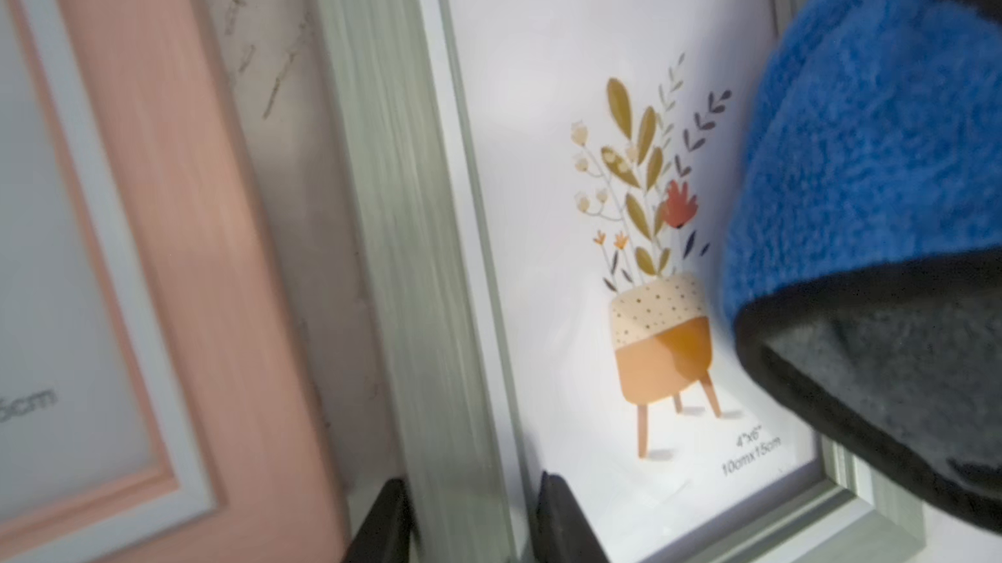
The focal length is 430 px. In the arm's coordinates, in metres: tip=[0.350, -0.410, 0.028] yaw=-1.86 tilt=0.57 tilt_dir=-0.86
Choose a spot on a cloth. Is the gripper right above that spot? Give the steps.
Cloth: at (909, 143)
Spot straight below the gripper: (482, 500)
Error right in the picture ≈ 0.065 m
Error up in the picture ≈ 0.068 m
Picture right, in the arm's axes = (cos(yaw), sin(yaw)) = (cos(-1.86), sin(-1.86)) = (-0.285, -0.958)
Picture up, in the arm's axes = (-sin(yaw), cos(yaw)) = (0.958, -0.285)
Move = error right × picture right + error up × picture up = 0.065 × (-0.285, -0.958) + 0.068 × (0.958, -0.285) = (0.047, -0.082) m
New position = tip + move = (0.350, -0.410) + (0.047, -0.082) = (0.397, -0.492) m
Length of the move = √(0.047² + (-0.082)²) = 0.095 m
Lined up (within 0.02 m)? 0.095 ≥ 0.02, so no
